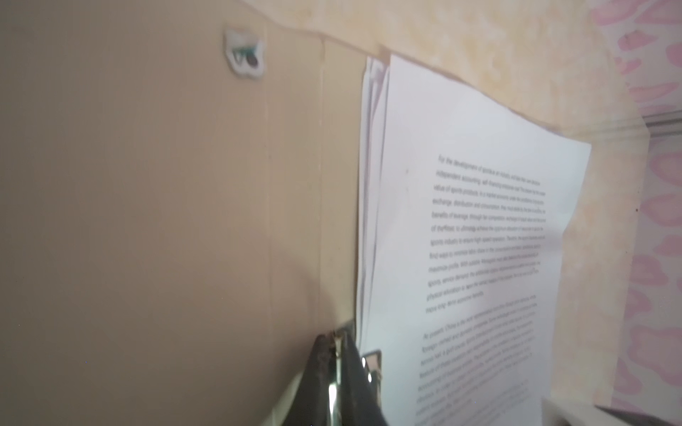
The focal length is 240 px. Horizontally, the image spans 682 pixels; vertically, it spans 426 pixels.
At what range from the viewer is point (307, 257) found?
9.4cm

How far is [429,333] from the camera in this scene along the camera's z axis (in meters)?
0.132

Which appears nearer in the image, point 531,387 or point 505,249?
point 505,249

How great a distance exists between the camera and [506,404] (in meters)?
0.186

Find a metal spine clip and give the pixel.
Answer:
(371, 364)

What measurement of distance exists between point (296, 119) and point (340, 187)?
0.029 m

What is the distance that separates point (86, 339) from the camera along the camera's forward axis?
0.202ft

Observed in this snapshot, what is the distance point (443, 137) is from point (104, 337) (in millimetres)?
149

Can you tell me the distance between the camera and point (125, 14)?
0.200 ft

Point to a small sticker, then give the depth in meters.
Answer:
[245,55], 0.075 meters

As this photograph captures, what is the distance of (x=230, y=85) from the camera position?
74mm

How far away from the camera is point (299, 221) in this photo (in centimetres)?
9.1

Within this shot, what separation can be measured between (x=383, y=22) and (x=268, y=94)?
2.44 inches

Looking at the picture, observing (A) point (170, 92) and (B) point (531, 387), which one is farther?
(B) point (531, 387)

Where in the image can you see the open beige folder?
[148, 221]

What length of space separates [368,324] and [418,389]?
0.183 ft

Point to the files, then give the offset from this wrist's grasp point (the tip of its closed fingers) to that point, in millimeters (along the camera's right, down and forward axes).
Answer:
(461, 221), offset (74, -46, 43)

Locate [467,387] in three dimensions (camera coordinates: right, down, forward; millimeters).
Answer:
(87, 107, 156)

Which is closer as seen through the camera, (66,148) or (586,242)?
(66,148)

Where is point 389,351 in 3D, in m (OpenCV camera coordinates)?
(0.028, 0.065, 0.120)

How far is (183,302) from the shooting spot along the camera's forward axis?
72mm
